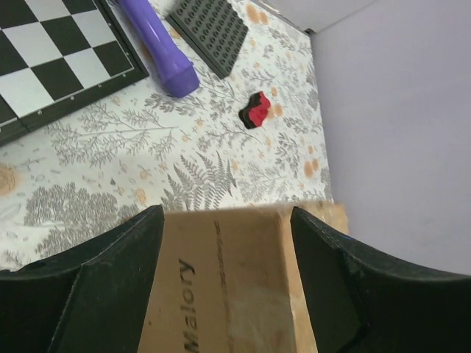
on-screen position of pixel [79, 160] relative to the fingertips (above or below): above
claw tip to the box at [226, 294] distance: 10.3 cm
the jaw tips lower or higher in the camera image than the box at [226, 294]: higher
